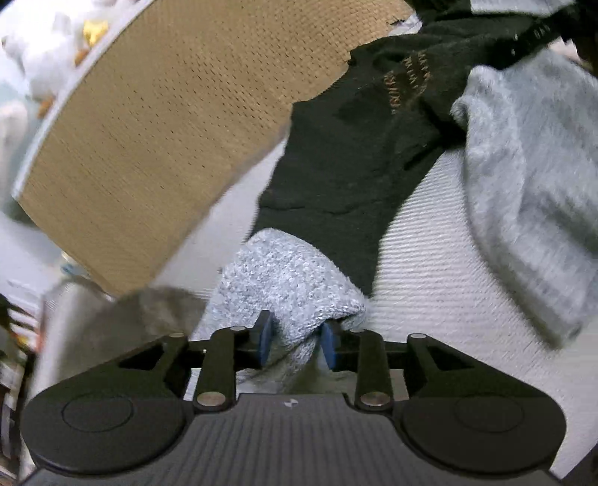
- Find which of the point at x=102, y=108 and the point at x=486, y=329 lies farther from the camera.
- The point at x=102, y=108.
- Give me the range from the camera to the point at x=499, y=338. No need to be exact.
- 0.10 m.
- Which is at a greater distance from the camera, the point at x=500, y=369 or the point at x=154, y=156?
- The point at x=154, y=156.
